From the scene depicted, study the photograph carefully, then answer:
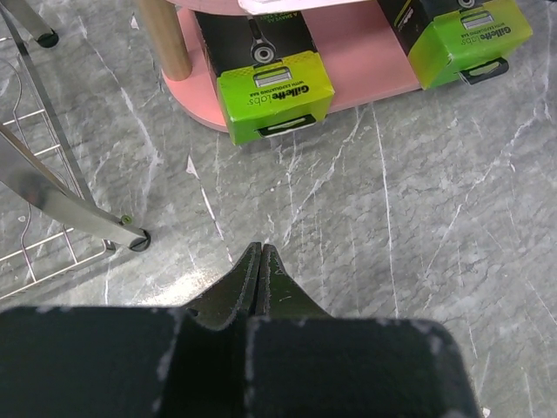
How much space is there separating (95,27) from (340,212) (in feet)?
1.175

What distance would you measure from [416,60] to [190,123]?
0.843ft

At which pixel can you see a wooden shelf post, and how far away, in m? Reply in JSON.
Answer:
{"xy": [165, 39], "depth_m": 0.299}

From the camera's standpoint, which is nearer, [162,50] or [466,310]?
[162,50]

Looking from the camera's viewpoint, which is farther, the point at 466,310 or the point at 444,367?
the point at 466,310

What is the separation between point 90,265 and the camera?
13.27 inches

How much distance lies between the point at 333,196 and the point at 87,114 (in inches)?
11.22

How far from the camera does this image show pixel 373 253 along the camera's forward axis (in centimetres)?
35.8

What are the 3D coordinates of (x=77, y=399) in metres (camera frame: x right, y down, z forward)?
(-0.017, 0.016, 0.029)

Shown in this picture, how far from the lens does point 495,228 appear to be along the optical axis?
37.3 centimetres

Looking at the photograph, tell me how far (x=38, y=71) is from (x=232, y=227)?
0.284 metres

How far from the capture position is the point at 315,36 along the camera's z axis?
1.247ft

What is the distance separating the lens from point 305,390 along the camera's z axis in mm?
29

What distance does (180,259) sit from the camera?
34.4 centimetres

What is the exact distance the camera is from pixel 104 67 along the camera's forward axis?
38.6 cm

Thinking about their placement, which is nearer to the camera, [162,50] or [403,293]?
[162,50]

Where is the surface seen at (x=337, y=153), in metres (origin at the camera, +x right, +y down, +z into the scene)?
(0.067, -0.064, 0.381)

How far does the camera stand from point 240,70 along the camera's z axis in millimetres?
304
